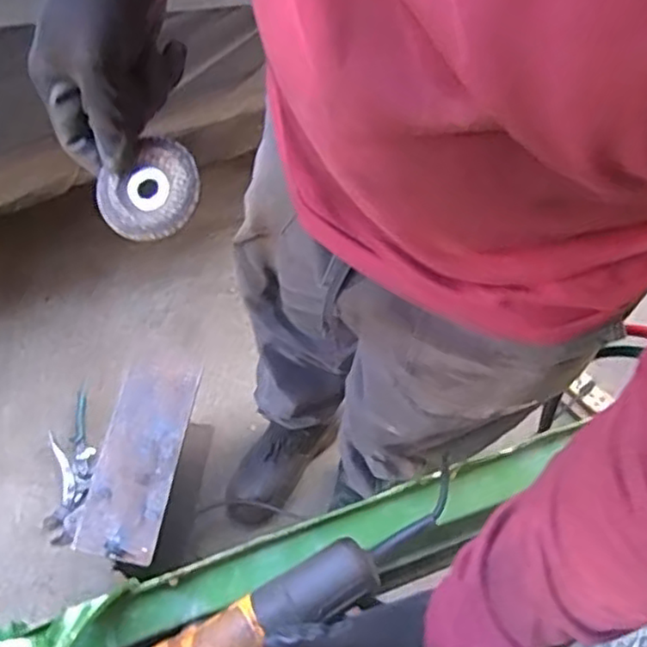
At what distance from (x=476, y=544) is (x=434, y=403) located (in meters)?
0.23

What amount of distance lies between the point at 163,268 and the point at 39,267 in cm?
28.3

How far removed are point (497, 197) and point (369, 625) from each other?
0.31m

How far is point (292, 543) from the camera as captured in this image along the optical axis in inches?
23.59

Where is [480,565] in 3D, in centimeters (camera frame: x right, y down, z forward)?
(10.2, 16.1, 43.2)

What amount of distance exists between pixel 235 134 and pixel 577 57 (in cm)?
141.0

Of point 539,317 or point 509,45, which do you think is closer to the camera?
point 509,45

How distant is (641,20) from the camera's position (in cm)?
22.2

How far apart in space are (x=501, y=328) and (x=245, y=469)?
77.2 cm

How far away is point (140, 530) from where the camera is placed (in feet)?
3.16

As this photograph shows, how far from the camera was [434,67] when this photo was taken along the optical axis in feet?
1.03

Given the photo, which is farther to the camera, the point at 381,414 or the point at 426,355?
the point at 381,414

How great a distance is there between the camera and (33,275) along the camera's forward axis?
149.1 cm

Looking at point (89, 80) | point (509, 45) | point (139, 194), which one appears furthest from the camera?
point (139, 194)

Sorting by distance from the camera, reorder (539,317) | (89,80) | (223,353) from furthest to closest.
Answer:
1. (223,353)
2. (539,317)
3. (89,80)

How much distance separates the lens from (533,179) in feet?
1.16

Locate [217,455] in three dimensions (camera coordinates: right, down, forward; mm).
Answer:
(-214, 270, 1301)

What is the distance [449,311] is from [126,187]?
27.3 centimetres

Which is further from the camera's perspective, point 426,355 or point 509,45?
point 426,355

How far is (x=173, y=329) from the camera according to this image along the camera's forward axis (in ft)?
4.72

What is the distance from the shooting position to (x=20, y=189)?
1.32m

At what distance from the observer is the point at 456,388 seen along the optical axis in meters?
0.64

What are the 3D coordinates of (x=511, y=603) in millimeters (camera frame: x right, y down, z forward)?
(112, 170, 392)
